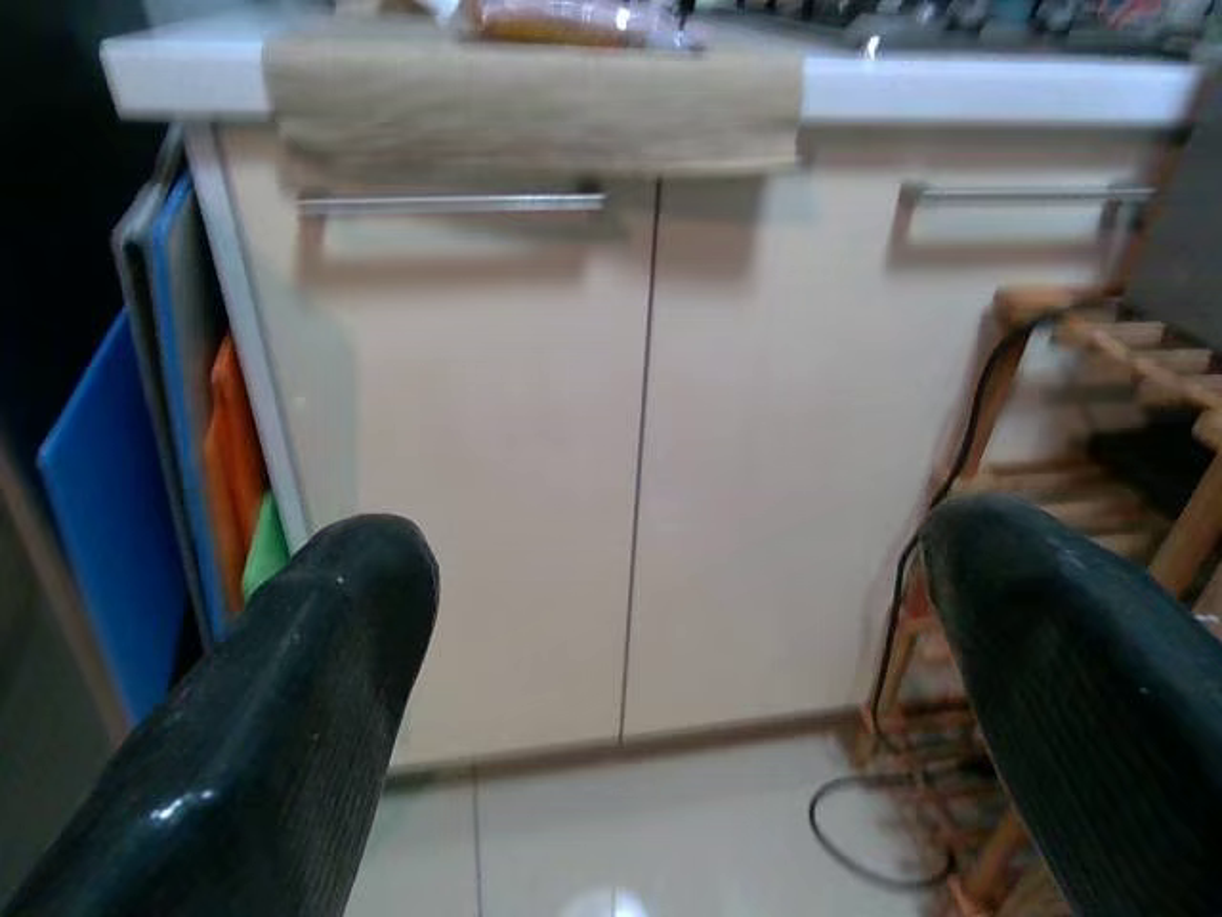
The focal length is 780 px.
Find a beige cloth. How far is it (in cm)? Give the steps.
Location: (375, 106)
Edges: (273, 104), (799, 104)
Size in the image = 799 - 273 = 526 px
Real size ≈ 31.6 cm
Depth = focal length × real size / size in the image = 780 × 31.6 / 526 = 46.9 cm
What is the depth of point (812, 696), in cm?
93.3
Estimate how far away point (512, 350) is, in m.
0.579
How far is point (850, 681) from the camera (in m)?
0.928
